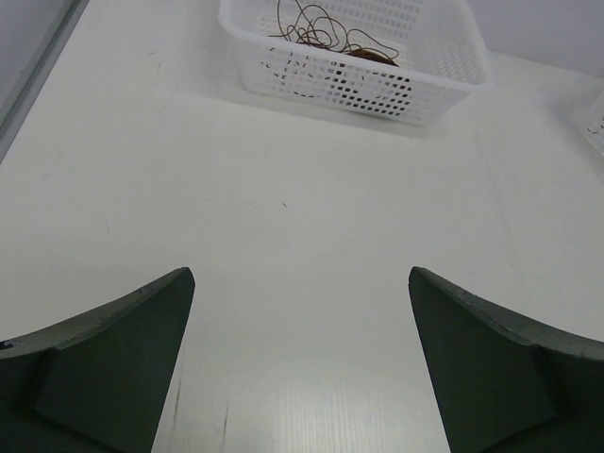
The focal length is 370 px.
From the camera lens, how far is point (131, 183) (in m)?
0.40

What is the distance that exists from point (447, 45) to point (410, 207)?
0.28 meters

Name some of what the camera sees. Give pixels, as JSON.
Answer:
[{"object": "neatly wound red-brown wire coil", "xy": [373, 56]}, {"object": "loose dark brown hair-thin wires", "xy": [311, 23]}]

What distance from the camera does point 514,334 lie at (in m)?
0.08

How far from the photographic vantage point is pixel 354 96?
0.49 m

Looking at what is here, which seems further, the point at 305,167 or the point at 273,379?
the point at 305,167

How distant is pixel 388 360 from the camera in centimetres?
36.5

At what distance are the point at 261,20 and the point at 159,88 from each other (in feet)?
0.70

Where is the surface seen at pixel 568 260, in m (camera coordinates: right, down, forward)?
(0.351, 0.037, 0.486)

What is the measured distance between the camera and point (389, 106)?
506 mm

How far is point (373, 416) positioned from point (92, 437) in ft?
1.00

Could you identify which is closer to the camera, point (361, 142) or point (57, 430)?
point (57, 430)

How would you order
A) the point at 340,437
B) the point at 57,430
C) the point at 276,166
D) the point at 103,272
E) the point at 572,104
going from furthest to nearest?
the point at 572,104 > the point at 276,166 > the point at 103,272 > the point at 340,437 > the point at 57,430

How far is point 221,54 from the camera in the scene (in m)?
0.53

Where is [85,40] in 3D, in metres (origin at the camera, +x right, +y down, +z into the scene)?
(-0.290, -0.254, 0.484)

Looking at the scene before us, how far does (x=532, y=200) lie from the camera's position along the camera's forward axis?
52.7cm

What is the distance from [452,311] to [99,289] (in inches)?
12.83

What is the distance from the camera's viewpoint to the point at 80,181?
1.258 feet
